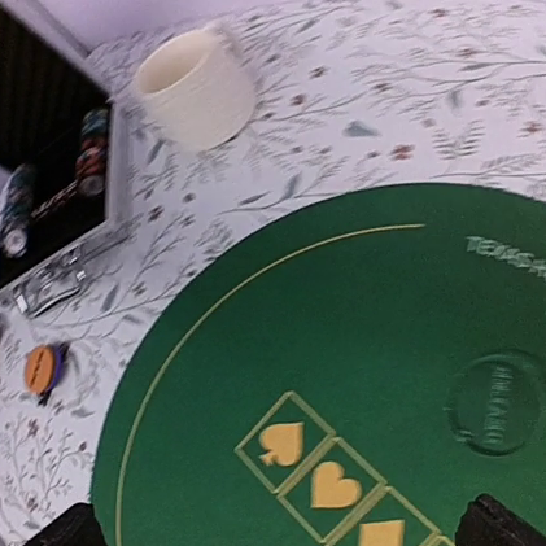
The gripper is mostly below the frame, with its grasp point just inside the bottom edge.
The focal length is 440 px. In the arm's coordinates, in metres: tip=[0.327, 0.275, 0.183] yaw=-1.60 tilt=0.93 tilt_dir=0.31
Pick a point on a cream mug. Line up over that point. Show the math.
Cream mug: pixel (193, 88)
Where the gripper would land: (402, 497)
Error right in the image ≈ -0.116 m
Error up in the image ≈ 0.321 m
Image right, in the arm's axes = (cos(yaw), sin(yaw)) = (cos(-1.60), sin(-1.60)) = (-0.029, -1.000)
Image up, in the arm's axes = (-sin(yaw), cos(yaw)) = (1.000, -0.029)
Move = error right * image right + error up * image up = -0.116 * (-0.029, -1.000) + 0.321 * (1.000, -0.029) = (0.324, 0.107) m
New position = tip + move = (0.327, 0.275) + (0.324, 0.107) = (0.651, 0.382) m
Length of the move = sqrt(0.324^2 + 0.107^2) = 0.341 m
Lined up before the move (within 0.02 m)? 0.341 >= 0.02, so no
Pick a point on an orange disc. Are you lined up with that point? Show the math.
Orange disc: pixel (42, 361)
Where the gripper would land: (402, 497)
Error right in the image ≈ -0.318 m
Error up in the image ≈ 0.120 m
Image right, in the arm's axes = (cos(yaw), sin(yaw)) = (cos(-1.60), sin(-1.60)) = (-0.029, -1.000)
Image up, in the arm's axes = (-sin(yaw), cos(yaw)) = (1.000, -0.029)
Move = error right * image right + error up * image up = -0.318 * (-0.029, -1.000) + 0.120 * (1.000, -0.029) = (0.129, 0.315) m
New position = tip + move = (0.327, 0.275) + (0.129, 0.315) = (0.456, 0.590) m
Length of the move = sqrt(0.129^2 + 0.315^2) = 0.340 m
Lined up (within 0.02 m)? 0.340 >= 0.02, so no
